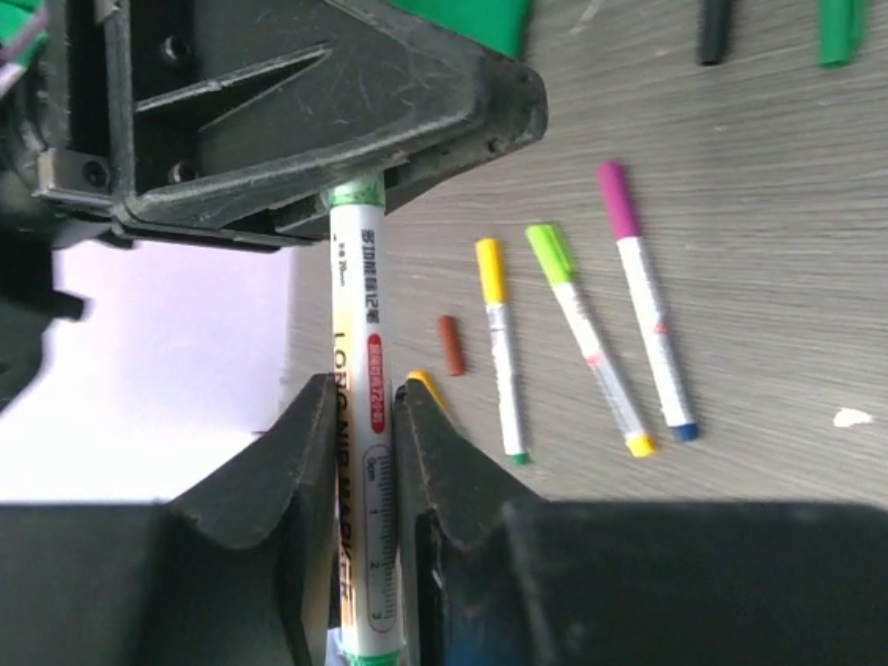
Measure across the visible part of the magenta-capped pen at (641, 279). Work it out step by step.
Real size ≈ 14.0 cm
Opposite edges: (609, 163), (686, 440)
Size in pixels = √((686 - 609)² + (440 - 163)²) = 288 px
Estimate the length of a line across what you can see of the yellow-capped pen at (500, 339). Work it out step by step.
Real size ≈ 14.0 cm
Opposite edges: (486, 238), (518, 463)
Size in pixels = √((518 - 486)² + (463 - 238)²) = 227 px
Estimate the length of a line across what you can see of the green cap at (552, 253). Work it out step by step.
Real size ≈ 3.7 cm
Opposite edges: (539, 225), (566, 282)
Size in pixels = √((566 - 539)² + (282 - 225)²) = 63 px
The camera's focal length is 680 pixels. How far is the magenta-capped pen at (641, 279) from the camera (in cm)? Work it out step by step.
Depth = focal length × real size / size in pixels = 680 × 14.0 / 288 = 33.1 cm
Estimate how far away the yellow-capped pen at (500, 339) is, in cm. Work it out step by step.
Depth = focal length × real size / size in pixels = 680 × 14.0 / 227 = 41.9 cm
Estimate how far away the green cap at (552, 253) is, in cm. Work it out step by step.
Depth = focal length × real size / size in pixels = 680 × 3.7 / 63 = 39.9 cm
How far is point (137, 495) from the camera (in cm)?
80.8
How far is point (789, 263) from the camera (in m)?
0.272
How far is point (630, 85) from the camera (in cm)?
34.4
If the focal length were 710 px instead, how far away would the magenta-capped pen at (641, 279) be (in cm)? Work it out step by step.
Depth = focal length × real size / size in pixels = 710 × 14.0 / 288 = 34.5 cm
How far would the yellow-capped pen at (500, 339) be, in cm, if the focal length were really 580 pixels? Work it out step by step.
Depth = focal length × real size / size in pixels = 580 × 14.0 / 227 = 35.8 cm
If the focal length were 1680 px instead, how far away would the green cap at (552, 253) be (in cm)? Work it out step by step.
Depth = focal length × real size / size in pixels = 1680 × 3.7 / 63 = 98.7 cm
